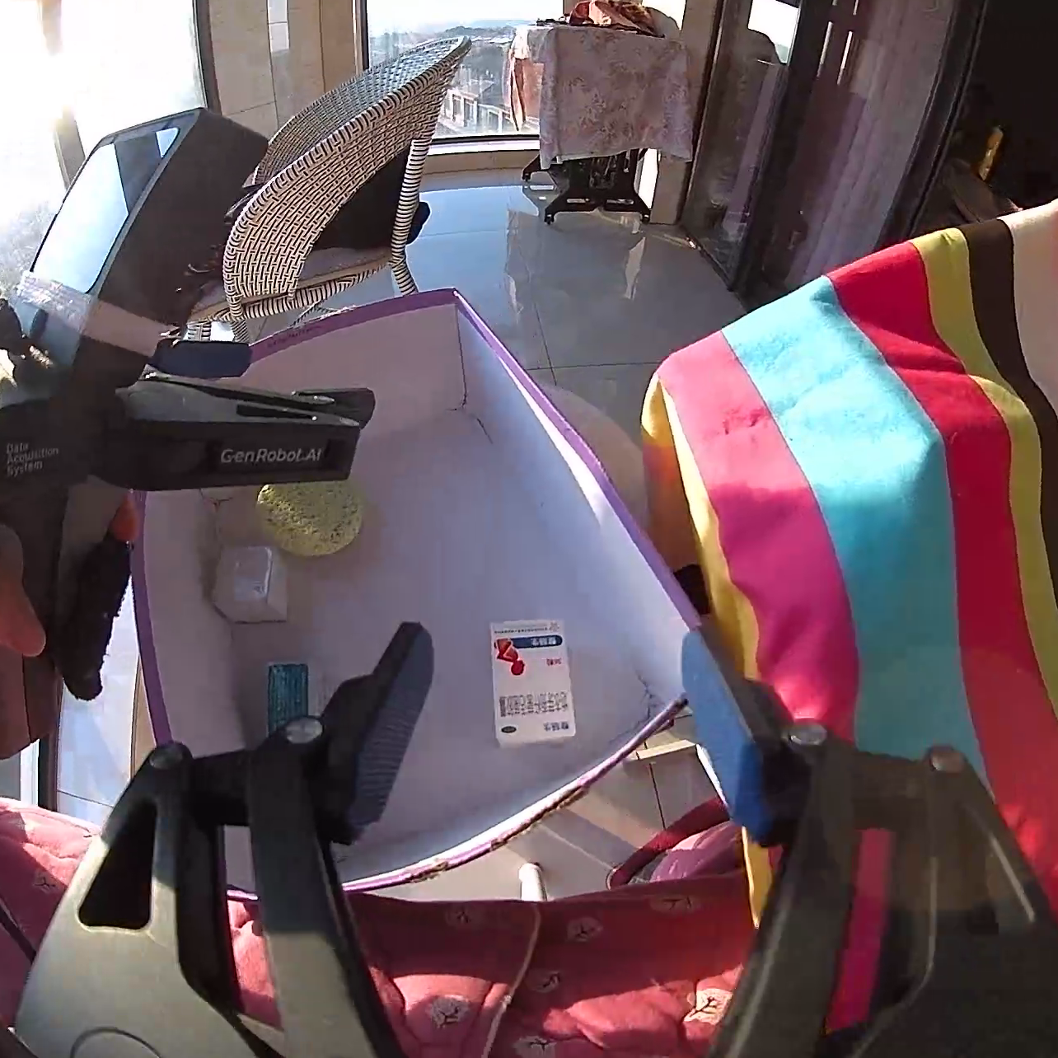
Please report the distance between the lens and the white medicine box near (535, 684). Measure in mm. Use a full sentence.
The distance between the lens and the white medicine box near (535, 684) is 260 millimetres.
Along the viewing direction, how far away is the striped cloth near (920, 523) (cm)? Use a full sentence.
The estimated depth of the striped cloth near (920, 523) from the camera is 15.1 centimetres.
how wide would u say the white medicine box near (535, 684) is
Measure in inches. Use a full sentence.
From the image, the width of the white medicine box near (535, 684) is estimated at 1.7 inches.
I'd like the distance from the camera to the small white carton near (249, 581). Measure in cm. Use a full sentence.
From where the picture was taken, the small white carton near (249, 581) is about 28.8 centimetres away.
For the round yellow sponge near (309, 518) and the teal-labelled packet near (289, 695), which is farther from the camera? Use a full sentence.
Of the round yellow sponge near (309, 518) and the teal-labelled packet near (289, 695), the camera is farther from the round yellow sponge.
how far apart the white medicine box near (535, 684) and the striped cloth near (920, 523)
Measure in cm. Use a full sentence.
As the crow flies, the white medicine box near (535, 684) to the striped cloth near (920, 523) is 20.2 centimetres.
